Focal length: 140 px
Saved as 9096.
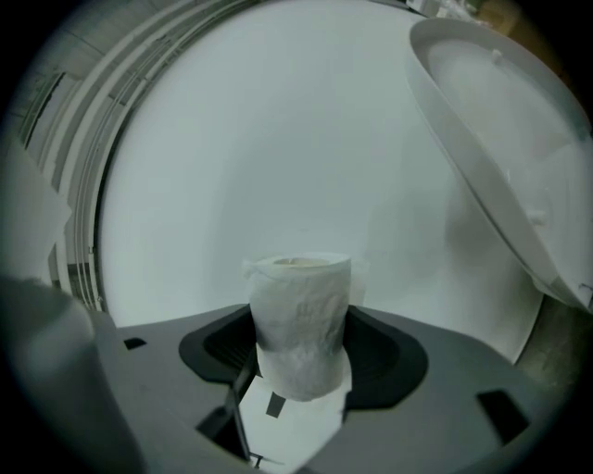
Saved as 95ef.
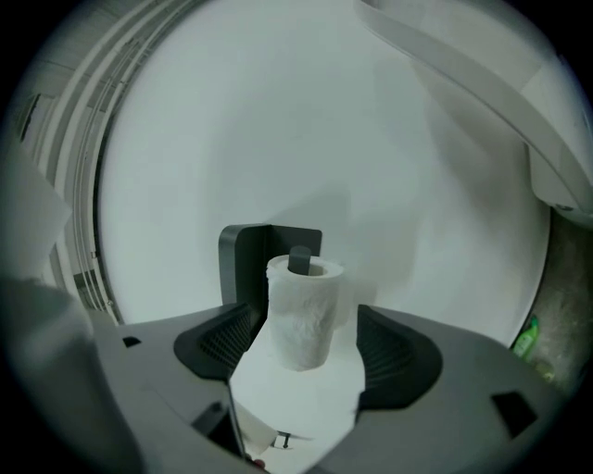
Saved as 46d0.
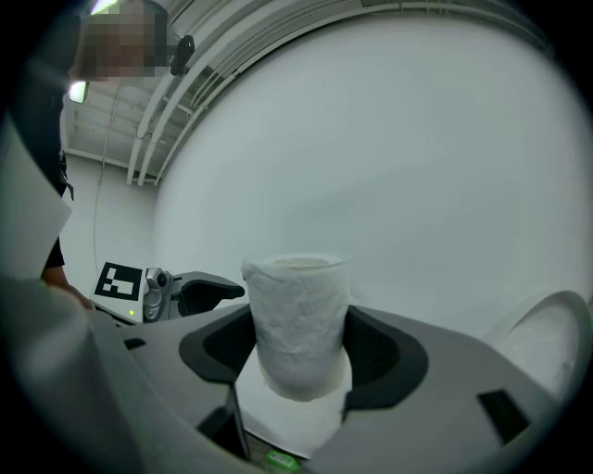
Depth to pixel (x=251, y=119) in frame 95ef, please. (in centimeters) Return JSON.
{"value_cm": 19.9}

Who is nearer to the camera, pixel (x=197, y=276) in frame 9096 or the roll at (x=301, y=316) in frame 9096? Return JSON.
{"value": "roll at (x=301, y=316) in frame 9096"}

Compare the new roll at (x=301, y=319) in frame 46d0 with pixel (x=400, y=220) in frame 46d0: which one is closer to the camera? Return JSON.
{"value": "new roll at (x=301, y=319) in frame 46d0"}

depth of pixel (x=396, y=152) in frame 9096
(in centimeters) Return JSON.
{"value_cm": 18.1}

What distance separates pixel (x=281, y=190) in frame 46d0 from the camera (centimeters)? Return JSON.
{"value_cm": 37.3}

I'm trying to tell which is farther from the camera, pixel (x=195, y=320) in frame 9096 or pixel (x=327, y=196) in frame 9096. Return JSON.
{"value": "pixel (x=327, y=196) in frame 9096"}

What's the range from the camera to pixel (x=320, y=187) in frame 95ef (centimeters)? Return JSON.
{"value_cm": 19.9}

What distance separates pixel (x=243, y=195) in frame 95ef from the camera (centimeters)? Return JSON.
{"value_cm": 21.9}

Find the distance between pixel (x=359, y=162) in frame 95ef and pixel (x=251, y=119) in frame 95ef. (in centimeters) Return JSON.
{"value_cm": 20.2}

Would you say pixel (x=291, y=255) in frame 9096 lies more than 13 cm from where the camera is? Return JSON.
{"value": true}

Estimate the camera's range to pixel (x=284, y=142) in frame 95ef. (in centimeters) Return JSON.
{"value_cm": 19.7}

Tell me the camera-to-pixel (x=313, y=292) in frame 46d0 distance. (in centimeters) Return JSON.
{"value_cm": 8.1}

